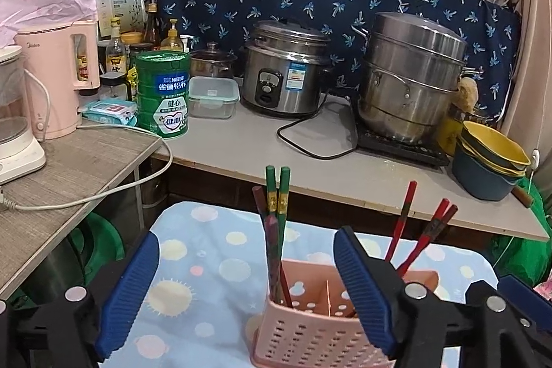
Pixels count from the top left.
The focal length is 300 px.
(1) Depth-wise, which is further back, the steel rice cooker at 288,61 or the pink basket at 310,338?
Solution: steel rice cooker
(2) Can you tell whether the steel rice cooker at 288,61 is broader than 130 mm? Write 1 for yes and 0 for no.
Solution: 1
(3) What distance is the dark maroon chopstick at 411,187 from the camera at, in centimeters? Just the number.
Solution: 25.6
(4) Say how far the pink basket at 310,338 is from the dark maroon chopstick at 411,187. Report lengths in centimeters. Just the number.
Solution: 17.4
